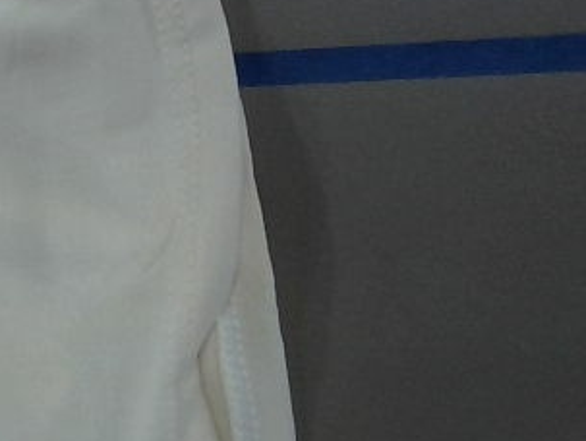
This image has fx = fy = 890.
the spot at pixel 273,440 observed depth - 0.25 m
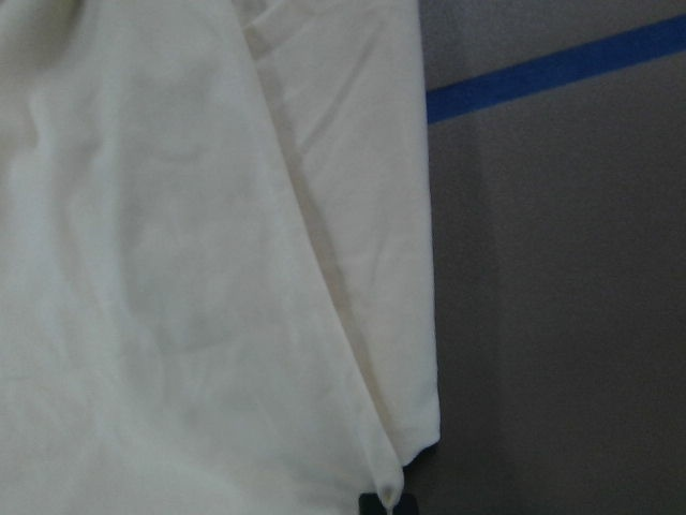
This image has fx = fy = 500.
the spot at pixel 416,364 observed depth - 0.16 m
